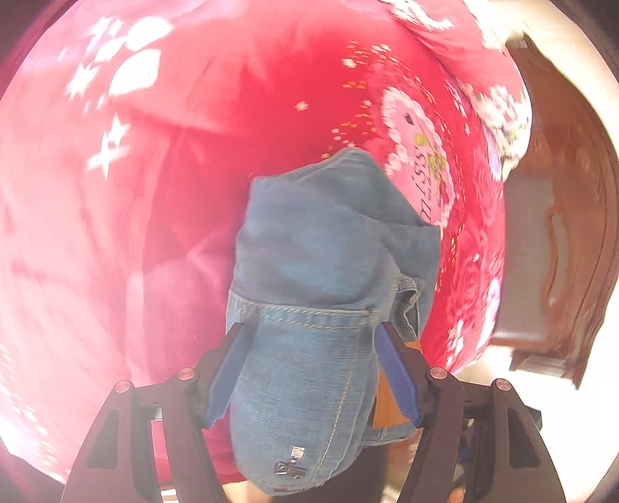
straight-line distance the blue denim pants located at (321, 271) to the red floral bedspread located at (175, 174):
9 centimetres
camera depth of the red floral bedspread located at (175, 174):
11 centimetres
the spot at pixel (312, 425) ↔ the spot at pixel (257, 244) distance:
10 centimetres
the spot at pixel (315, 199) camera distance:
11 centimetres
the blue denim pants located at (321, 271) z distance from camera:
11 centimetres
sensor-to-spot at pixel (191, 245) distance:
12 centimetres
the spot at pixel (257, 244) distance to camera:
12 centimetres
